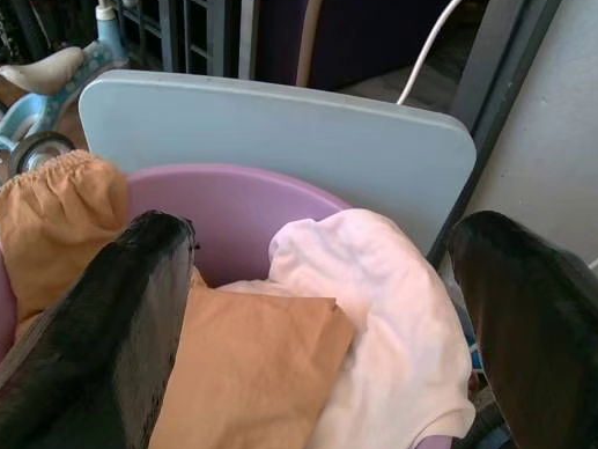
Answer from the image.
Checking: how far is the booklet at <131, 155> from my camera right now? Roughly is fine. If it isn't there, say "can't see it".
can't see it
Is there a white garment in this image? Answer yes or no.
Yes.
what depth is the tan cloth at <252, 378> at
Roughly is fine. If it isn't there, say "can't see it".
About 31 centimeters.
